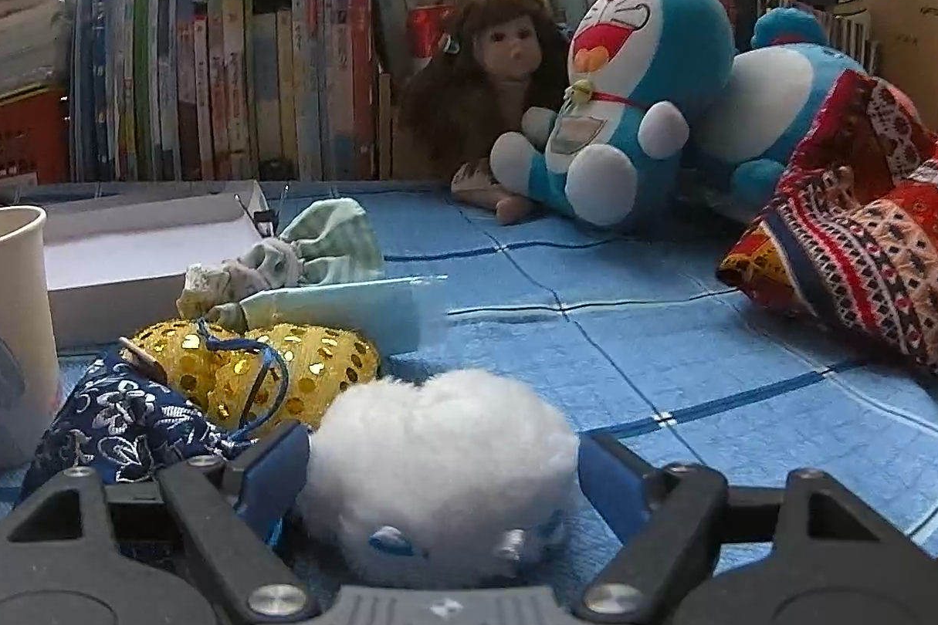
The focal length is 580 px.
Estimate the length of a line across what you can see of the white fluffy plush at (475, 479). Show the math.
Physical size ≈ 6.3 cm
Endpoints: (308, 473), (575, 483)
Apparent size = sqrt((575 - 308)^2 + (483 - 473)^2) = 267 px
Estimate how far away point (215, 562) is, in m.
0.063
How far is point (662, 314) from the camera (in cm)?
32.2
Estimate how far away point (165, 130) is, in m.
0.589
